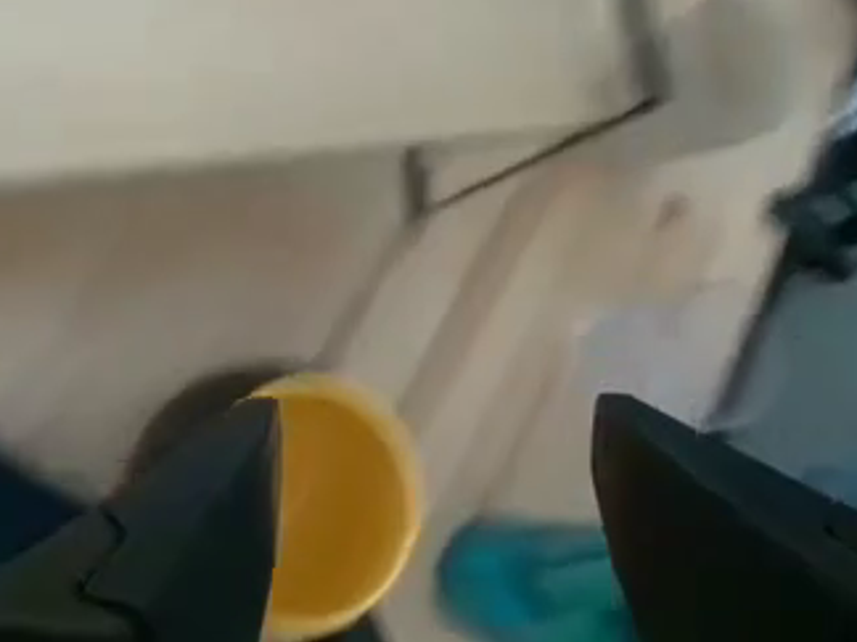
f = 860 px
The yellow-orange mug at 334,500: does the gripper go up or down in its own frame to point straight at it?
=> Down.
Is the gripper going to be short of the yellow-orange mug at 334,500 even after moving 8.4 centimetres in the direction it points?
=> Yes.
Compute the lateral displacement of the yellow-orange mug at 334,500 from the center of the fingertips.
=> Left by 2.2 centimetres.
